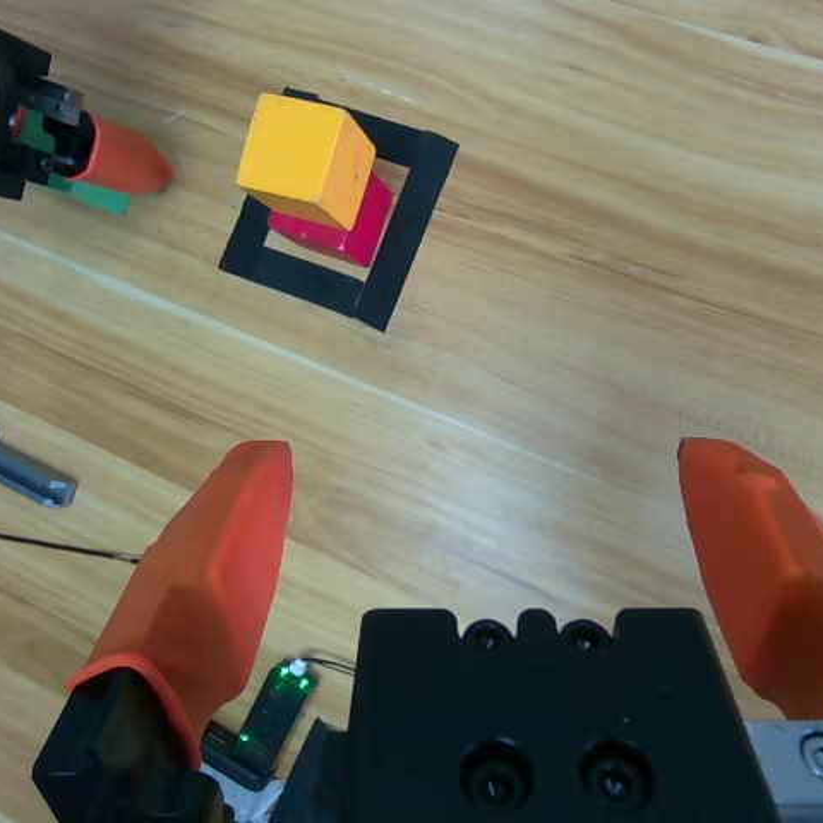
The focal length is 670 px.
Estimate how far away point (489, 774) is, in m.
0.067
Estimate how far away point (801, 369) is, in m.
0.308
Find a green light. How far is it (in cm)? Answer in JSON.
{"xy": [263, 710], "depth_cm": 34.9}
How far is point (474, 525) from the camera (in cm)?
33.8
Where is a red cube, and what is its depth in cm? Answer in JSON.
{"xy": [331, 232], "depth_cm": 31.0}
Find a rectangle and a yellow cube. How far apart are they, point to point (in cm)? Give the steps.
Rectangle: pixel (410, 232), depth: about 34.4 cm
Yellow cube: pixel (309, 155), depth: about 26.5 cm
Offset across the image: about 3.5 cm
Depth offset = 34.4 - 26.5 = 7.9 cm
Straight-line distance = sqrt(offset across the image^2 + depth offset^2) = sqrt(3.5^2 + 7.9^2) = 8.6 cm
